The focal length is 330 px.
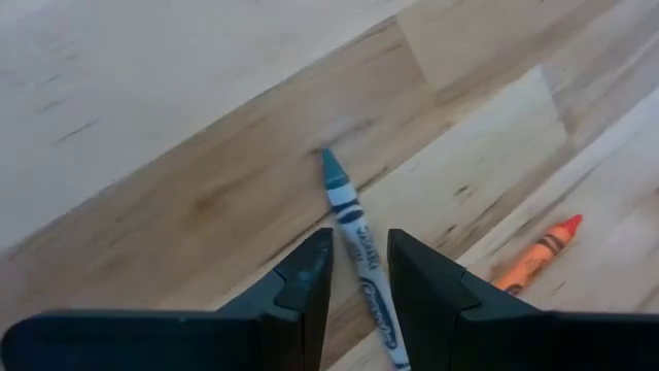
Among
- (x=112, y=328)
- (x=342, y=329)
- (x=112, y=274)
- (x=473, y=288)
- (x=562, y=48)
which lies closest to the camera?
(x=112, y=328)

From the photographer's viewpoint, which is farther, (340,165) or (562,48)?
(562,48)

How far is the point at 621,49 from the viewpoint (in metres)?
0.146

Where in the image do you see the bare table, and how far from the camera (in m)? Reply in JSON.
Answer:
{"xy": [155, 124], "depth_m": 0.092}

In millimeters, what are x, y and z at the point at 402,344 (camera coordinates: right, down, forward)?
(25, 55, 118)

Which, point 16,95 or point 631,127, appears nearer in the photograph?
point 16,95

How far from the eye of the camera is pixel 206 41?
3.70 inches

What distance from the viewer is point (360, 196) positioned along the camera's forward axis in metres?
0.113

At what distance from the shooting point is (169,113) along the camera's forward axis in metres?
0.093

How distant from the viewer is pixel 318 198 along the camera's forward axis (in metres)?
0.109

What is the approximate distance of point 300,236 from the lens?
0.108 meters

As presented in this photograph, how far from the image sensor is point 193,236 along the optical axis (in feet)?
0.320

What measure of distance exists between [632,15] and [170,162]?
0.199 metres

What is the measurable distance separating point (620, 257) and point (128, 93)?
0.214m

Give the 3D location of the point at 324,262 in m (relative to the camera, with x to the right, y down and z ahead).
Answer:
(-0.002, 0.018, 0.081)

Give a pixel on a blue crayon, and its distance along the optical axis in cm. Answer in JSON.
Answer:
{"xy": [350, 221], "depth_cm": 10.7}

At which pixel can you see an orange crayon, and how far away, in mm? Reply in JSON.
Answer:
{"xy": [538, 253], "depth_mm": 133}

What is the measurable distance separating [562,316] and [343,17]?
3.92 inches

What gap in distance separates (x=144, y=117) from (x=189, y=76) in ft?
0.055

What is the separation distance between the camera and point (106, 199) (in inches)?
3.54
